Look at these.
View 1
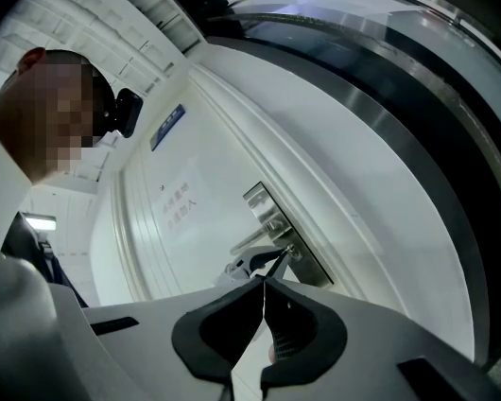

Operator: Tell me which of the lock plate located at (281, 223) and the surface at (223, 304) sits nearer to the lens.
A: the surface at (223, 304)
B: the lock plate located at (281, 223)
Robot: A
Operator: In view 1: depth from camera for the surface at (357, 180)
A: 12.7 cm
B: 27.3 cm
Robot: B
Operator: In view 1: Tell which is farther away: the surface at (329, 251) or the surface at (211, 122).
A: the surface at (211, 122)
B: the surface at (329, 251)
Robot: A
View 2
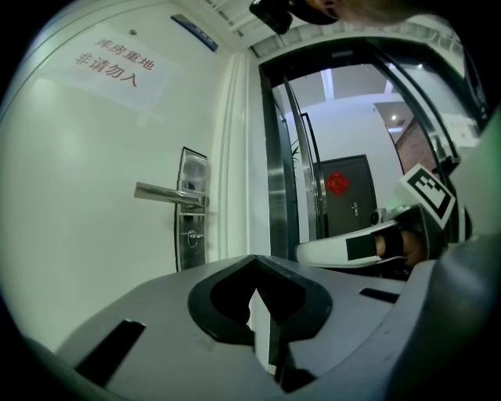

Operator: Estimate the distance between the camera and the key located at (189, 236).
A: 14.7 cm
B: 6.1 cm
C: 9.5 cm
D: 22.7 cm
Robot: D
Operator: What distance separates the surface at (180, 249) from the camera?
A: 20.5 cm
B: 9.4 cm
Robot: A
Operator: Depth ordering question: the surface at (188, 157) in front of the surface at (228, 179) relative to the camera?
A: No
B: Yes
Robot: B
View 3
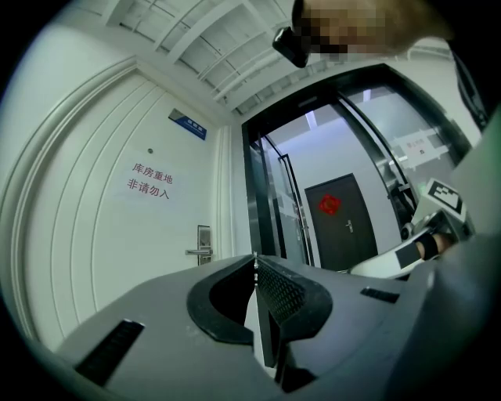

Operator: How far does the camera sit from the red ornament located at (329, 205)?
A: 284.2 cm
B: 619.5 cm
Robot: A
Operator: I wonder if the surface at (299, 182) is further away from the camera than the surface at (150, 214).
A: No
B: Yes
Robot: B
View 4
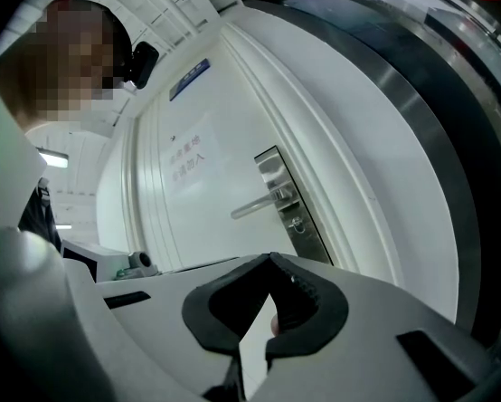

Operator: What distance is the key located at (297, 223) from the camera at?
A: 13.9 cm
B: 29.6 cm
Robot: B
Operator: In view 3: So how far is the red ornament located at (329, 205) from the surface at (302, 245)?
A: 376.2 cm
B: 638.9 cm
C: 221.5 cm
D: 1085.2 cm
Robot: C
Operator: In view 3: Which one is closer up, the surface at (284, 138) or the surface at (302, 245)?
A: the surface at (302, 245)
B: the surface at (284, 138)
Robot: A
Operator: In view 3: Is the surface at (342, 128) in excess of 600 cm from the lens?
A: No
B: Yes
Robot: A
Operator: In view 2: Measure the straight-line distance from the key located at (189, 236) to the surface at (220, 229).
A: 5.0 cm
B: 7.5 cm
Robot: B
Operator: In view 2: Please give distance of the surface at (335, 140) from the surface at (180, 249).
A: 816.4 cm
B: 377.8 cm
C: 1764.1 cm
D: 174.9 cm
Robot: B
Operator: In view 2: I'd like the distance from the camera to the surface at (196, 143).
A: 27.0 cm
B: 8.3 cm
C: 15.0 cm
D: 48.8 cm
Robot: A
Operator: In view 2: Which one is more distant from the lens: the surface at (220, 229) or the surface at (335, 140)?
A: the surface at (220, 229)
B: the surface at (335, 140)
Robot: B
